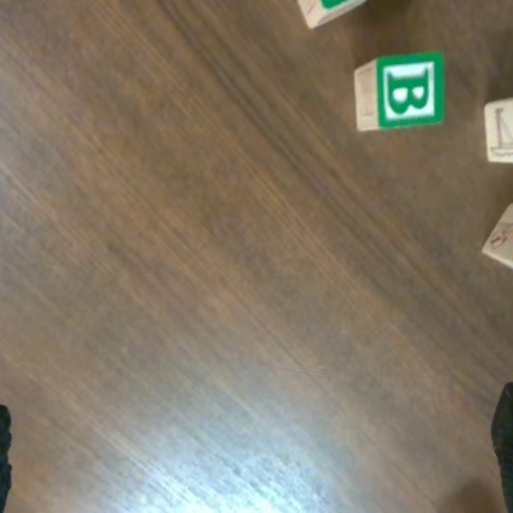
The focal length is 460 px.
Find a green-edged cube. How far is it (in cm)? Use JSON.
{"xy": [399, 83], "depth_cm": 20.1}
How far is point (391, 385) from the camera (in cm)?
26.8
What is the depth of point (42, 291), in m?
0.244
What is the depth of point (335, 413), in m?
0.270
